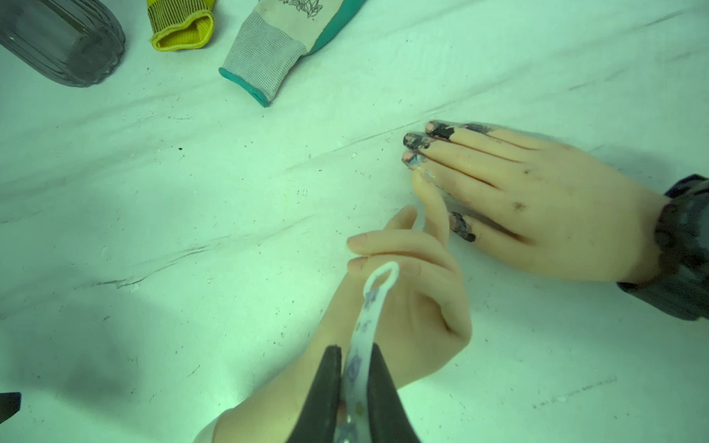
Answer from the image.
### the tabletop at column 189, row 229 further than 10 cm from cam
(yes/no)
Yes

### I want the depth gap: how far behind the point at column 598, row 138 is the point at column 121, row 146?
7.2 cm

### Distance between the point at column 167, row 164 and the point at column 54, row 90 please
22.1 cm

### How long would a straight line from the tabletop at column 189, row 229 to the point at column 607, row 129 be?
36.5 cm

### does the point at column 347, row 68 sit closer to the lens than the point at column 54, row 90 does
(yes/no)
Yes

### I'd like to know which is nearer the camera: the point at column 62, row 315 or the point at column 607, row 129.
The point at column 607, row 129

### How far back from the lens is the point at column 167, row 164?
25.6 cm

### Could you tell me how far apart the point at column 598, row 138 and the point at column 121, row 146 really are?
45.6 cm

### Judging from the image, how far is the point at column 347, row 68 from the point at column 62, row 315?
35.5 cm

